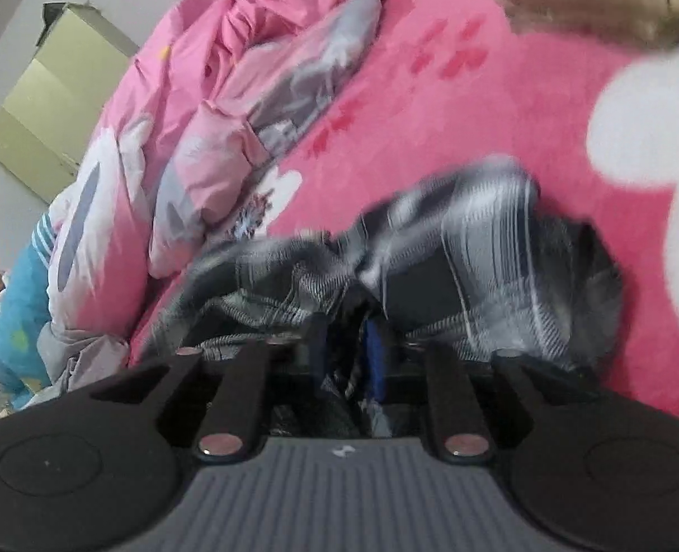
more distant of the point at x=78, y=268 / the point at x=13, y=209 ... The point at x=13, y=209.
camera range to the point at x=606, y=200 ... 149 millimetres.
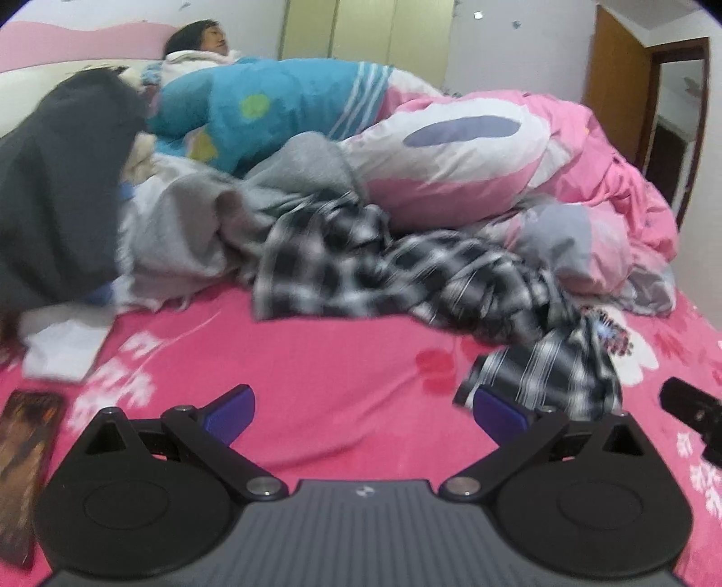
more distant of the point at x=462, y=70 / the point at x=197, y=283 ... The point at x=462, y=70.
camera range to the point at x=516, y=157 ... 470 millimetres.
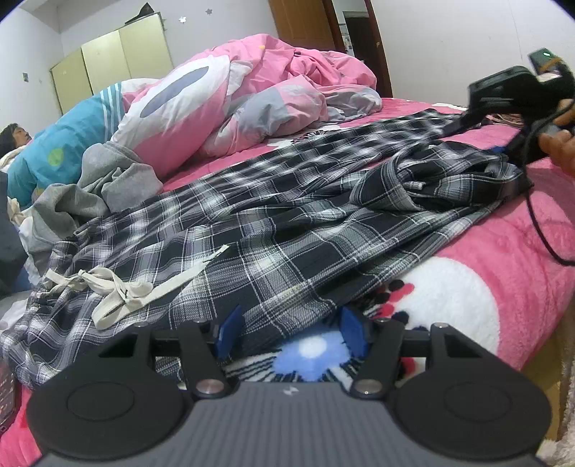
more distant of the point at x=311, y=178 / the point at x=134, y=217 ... The point at x=134, y=217.
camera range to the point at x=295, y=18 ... 1825 millimetres.
